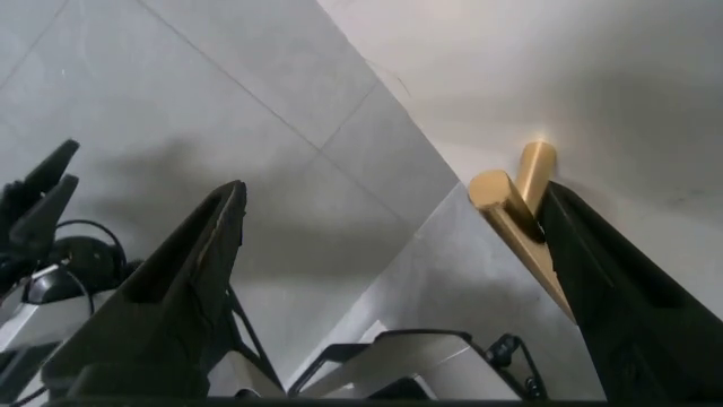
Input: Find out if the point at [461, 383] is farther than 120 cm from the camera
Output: Nope
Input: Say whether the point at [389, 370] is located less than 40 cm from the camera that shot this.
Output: Nope
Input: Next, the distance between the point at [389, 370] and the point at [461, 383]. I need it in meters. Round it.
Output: 0.13
